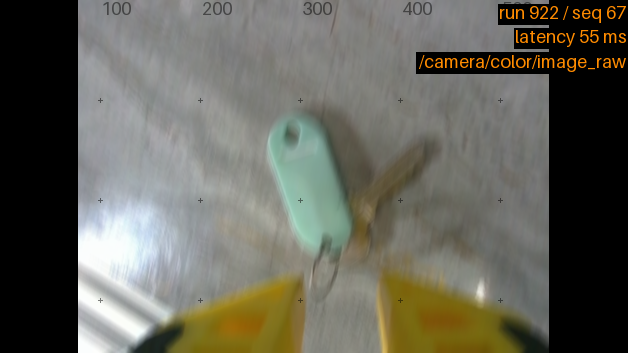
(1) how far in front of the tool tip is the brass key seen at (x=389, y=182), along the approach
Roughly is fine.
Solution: 0.02 meters
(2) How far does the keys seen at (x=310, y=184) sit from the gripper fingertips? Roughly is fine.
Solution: 0.04 meters
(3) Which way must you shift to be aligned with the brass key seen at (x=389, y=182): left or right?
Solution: right
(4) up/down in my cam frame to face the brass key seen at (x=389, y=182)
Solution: up
